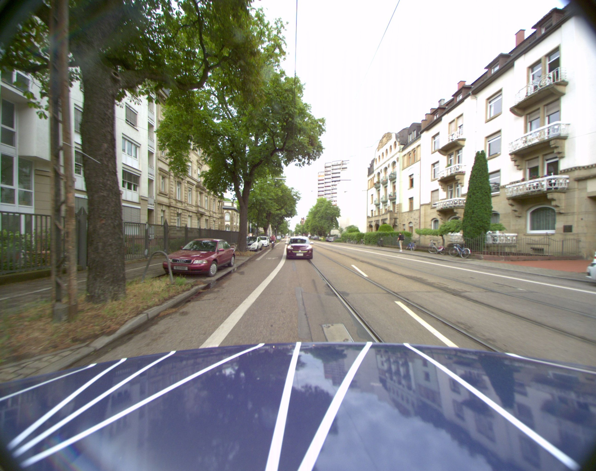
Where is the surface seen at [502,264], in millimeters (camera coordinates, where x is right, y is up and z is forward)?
(11648, -1512, 11971)

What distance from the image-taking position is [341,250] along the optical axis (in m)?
21.3

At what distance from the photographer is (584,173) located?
1298 centimetres

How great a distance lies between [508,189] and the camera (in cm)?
1632

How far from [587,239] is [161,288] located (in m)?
22.6

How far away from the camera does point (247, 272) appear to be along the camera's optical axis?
32.1ft

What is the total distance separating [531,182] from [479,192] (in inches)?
153

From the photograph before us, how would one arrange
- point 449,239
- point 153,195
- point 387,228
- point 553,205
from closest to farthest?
point 553,205
point 153,195
point 449,239
point 387,228

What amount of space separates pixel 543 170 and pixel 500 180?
317 cm

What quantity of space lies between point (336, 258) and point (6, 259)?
13805mm

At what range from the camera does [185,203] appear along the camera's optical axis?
27377 millimetres

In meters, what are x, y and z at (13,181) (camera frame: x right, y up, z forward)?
(-14.73, 2.88, 10.80)

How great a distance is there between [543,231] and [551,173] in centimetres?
537

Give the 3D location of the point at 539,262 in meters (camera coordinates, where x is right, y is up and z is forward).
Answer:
(14.36, -1.44, 12.49)

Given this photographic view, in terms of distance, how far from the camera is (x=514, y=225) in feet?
54.9

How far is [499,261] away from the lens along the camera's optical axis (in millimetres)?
12693

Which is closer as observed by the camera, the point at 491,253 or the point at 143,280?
the point at 143,280

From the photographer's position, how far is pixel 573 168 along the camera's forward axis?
13.2 m

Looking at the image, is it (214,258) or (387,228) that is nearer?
(214,258)

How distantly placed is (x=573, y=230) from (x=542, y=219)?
2388 millimetres

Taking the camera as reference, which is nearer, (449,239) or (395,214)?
(449,239)

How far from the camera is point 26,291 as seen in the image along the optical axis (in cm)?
562

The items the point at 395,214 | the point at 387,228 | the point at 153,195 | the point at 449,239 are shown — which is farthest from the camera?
the point at 395,214
